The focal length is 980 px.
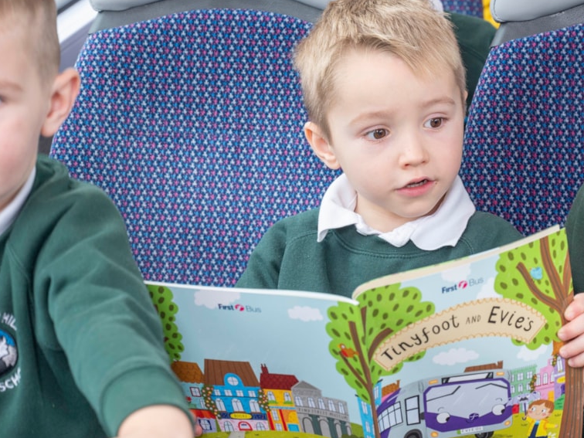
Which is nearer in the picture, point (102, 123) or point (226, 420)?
point (226, 420)

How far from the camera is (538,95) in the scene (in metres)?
1.50

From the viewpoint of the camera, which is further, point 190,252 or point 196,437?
point 190,252

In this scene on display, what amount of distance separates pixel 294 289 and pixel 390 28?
0.38 m

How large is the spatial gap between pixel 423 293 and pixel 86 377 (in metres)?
0.35

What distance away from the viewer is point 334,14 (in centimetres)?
139

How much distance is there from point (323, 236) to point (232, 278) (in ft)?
0.80

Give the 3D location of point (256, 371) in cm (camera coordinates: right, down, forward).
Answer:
(-4, 17, 109)

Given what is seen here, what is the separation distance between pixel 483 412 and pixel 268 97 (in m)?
0.69

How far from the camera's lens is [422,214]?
1364mm

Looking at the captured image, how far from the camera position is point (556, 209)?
4.97 feet

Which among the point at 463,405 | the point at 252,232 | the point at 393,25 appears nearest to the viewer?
the point at 463,405

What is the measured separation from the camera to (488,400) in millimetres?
1078

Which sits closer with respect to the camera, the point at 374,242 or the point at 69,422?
the point at 69,422

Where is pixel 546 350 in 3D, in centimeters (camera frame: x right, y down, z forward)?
(28, 15, 106)

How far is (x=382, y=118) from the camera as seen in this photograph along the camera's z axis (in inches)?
51.2

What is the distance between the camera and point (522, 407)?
1.08 meters

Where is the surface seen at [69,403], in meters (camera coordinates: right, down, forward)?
(-0.25, 0.21, 1.11)

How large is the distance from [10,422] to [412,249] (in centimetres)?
57

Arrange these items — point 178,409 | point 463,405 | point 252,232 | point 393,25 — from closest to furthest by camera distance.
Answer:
point 178,409, point 463,405, point 393,25, point 252,232

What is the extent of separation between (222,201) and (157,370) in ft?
2.34

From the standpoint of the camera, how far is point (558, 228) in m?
1.01

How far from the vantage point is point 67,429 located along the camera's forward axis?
3.62ft
